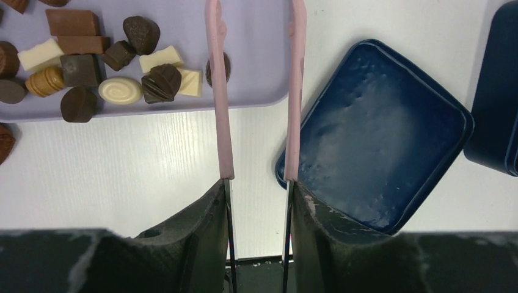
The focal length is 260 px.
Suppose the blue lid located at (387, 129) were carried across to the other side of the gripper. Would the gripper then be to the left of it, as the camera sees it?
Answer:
no
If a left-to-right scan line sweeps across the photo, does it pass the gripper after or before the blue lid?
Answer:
before
